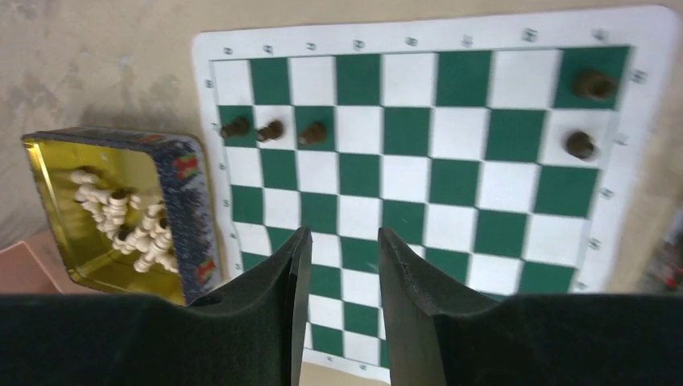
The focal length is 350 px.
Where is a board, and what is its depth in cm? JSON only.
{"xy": [444, 104], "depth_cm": 24.5}
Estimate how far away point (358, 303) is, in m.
0.334
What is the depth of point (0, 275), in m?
0.428
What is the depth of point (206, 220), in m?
0.348
